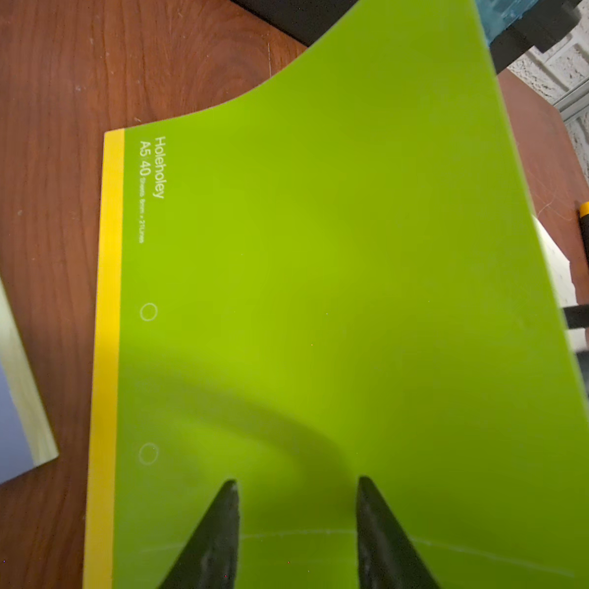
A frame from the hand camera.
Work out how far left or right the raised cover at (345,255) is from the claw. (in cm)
1.5 centimetres right or so.
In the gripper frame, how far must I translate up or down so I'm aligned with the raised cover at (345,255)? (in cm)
Approximately 5.2 centimetres up.
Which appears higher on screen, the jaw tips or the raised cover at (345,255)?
In the picture, the raised cover at (345,255) appears higher than the jaw tips.
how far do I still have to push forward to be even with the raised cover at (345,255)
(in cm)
It's 4.1 centimetres.
